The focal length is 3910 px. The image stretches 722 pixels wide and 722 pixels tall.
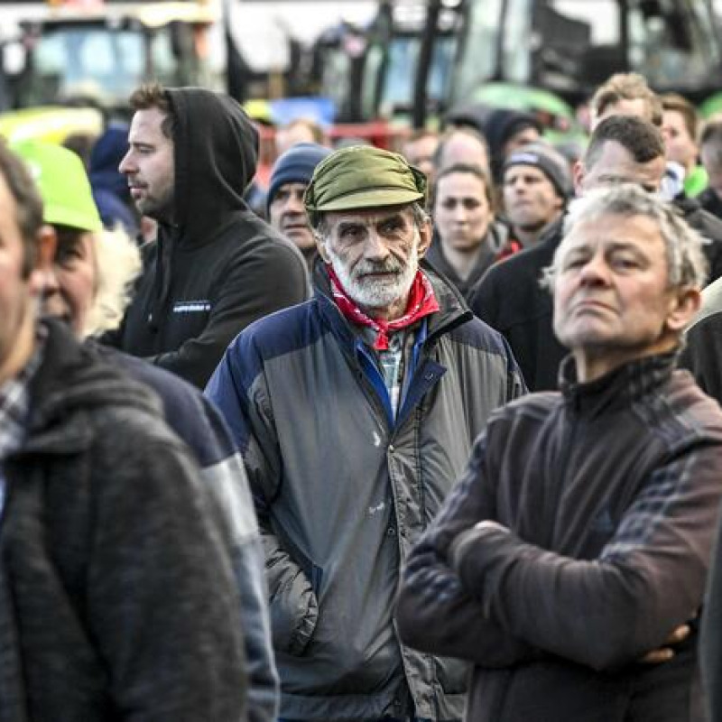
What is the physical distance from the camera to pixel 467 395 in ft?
32.9

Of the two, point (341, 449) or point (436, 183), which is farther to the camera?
point (436, 183)

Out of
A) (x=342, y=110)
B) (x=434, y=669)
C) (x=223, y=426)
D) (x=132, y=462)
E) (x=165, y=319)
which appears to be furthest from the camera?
(x=342, y=110)

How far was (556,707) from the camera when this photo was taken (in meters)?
7.46

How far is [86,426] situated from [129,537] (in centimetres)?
18

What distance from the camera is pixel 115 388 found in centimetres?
570

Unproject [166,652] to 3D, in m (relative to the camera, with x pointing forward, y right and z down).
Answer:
(5.47, -0.27, 0.41)

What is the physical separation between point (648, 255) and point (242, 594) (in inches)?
65.2

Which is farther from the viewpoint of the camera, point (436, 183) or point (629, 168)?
point (436, 183)

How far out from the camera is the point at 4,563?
555 cm

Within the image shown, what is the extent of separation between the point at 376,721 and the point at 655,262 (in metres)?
2.29

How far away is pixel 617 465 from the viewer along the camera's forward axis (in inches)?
293

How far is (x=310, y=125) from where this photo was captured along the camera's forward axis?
24.2 meters

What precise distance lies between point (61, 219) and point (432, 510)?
308 cm

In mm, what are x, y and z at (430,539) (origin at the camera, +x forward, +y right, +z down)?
(7751, 139, 354)

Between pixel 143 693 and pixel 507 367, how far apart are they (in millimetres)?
4761

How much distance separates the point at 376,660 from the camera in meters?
9.56

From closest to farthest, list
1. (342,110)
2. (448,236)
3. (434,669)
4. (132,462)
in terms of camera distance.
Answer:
(132,462)
(434,669)
(448,236)
(342,110)

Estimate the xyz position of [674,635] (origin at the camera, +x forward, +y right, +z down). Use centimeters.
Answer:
(746, 60, 53)

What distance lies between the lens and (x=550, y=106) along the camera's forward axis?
134 feet

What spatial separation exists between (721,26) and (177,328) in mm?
38975

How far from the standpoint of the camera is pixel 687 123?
20.1 meters

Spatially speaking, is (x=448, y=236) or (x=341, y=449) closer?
(x=341, y=449)
